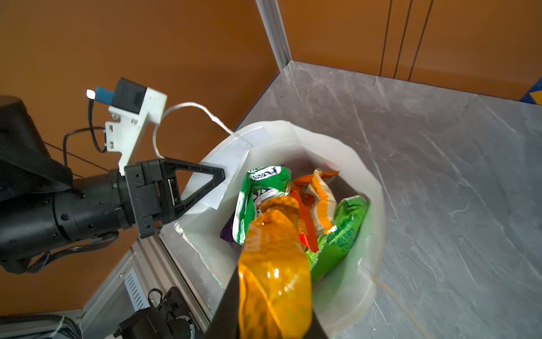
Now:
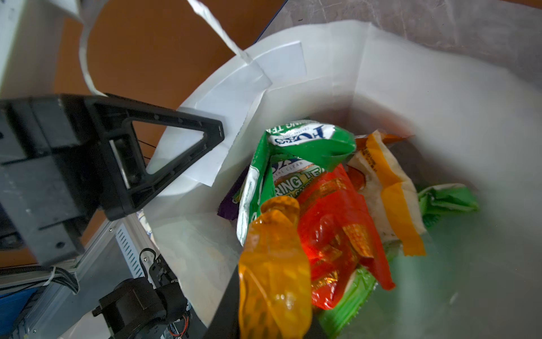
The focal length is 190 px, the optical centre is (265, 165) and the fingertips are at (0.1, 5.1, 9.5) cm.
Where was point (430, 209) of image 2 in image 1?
[347, 212]
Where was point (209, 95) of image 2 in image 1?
[217, 154]
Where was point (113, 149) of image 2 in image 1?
[169, 184]
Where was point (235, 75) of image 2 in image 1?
[231, 143]
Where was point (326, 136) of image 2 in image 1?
[278, 172]
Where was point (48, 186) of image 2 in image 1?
[149, 197]
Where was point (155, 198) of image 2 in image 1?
[184, 214]
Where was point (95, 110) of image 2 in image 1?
[163, 165]
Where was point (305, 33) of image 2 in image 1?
[264, 123]
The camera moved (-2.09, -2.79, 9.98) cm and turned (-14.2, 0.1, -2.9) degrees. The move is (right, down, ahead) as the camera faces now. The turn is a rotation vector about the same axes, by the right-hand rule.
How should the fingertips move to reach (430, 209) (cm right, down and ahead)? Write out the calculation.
Same point in image 1: (347, 212)
Lens distortion: small
Corrected for the turn = (347, 212) rotated by (14.2, -0.1, 2.9) degrees = (343, 168)
Shift in x = 343 − 430 = -87 px
Pixels from centre = 343 − 265 = 78 px
Depth = (focal length × move right − pixels from centre × move ahead) / shift = (190 × (-2.09) − 78 × 9.98) / (-87) = (-397.1 − 778.44) / (-87) = -1175.54 / (-87) = 13.5 cm
Right of the camera ≈ 11.8 cm
Down from the camera ≈ 2.9 cm
From the fingertips = (right, down, depth) − fingertips = (11.8, 2.9, 13.5) − (0.1, 5.1, 9.5) = (11.7, -2.2, 4.0) cm
Between the fingers? no
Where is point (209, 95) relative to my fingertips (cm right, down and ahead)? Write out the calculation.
Same point in image 1: (217, 154)
Lens distortion: small, but non-square pixels can throw off triangulation
Depth by eye ≈ 13.3 cm
Right of the camera ≈ -3.8 cm
Down from the camera ≈ -4.6 cm
From the fingertips = (right, down, depth) − fingertips = (-3.8, -4.6, 13.3) − (0.1, 5.1, 9.5) = (-3.9, -9.7, 3.8) cm
Between the fingers? no
